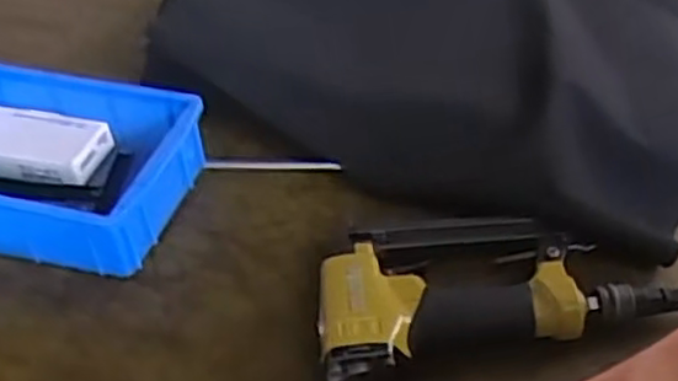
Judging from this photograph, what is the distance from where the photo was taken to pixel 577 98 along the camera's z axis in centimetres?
67.1

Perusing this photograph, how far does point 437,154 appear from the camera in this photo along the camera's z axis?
0.656 metres

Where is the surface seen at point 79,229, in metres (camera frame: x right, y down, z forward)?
(-0.159, 0.024, 0.564)

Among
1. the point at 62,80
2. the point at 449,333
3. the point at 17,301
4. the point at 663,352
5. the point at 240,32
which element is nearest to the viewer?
the point at 663,352

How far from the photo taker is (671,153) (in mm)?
649

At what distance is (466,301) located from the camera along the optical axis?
21.81 inches

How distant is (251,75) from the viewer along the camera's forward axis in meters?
0.689

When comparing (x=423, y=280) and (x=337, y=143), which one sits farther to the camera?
(x=337, y=143)

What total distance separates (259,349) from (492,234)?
0.180 metres

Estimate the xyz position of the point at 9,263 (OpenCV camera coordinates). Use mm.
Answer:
(-219, 49, 618)

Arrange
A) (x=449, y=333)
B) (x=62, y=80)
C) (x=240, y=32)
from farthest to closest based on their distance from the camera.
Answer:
1. (x=240, y=32)
2. (x=62, y=80)
3. (x=449, y=333)

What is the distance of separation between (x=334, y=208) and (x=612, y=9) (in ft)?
1.180

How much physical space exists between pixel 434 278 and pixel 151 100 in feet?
0.807

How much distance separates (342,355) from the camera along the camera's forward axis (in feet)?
1.667

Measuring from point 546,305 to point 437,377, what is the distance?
87 millimetres

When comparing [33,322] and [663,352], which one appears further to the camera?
[33,322]

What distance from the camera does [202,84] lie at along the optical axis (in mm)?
691

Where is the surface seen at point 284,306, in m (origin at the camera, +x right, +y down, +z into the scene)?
(-0.034, 0.079, 0.590)

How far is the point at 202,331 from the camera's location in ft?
1.892

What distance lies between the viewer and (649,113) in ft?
2.203

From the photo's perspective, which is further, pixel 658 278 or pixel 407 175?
pixel 407 175

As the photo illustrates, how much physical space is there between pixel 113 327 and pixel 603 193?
1.168 ft

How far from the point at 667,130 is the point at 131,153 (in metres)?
0.429
